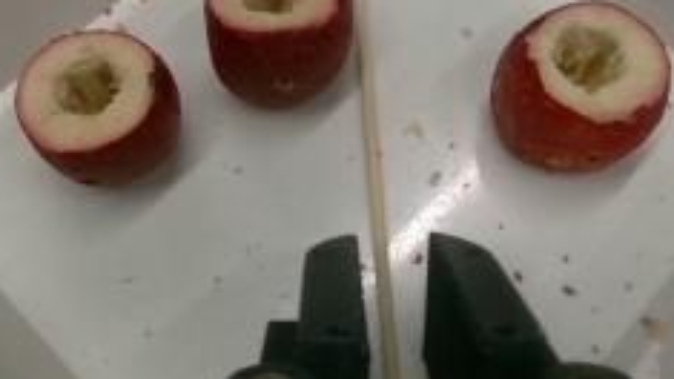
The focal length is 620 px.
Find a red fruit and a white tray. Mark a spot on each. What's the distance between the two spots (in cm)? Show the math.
Red fruit: pixel (96, 93), depth ≈ 12.3 cm
White tray: pixel (96, 297), depth ≈ 11.8 cm
Offset across the image ≈ 4.0 cm
Depth offset = 12.3 − 11.8 = 0.5 cm
Total distance = √(offset across the image² + depth offset²) = √(4.0² + 0.5²) = 4.0 cm
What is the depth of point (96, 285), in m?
0.119
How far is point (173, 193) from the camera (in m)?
0.126
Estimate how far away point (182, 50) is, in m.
0.139
